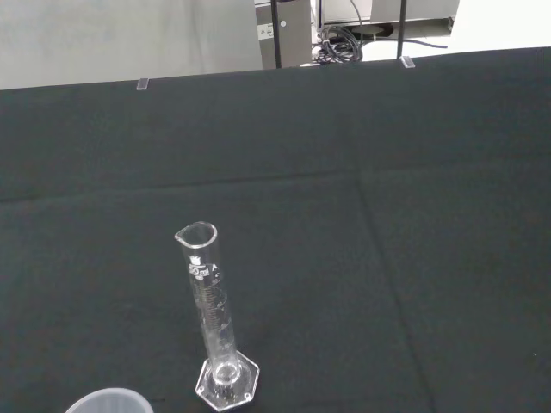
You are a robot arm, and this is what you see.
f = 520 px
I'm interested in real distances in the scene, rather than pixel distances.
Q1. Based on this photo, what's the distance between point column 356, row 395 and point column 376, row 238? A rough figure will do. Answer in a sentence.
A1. distance from point column 356, row 395 to point column 376, row 238 is roughly 0.21m

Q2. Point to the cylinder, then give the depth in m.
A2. column 213, row 319, 0.43m

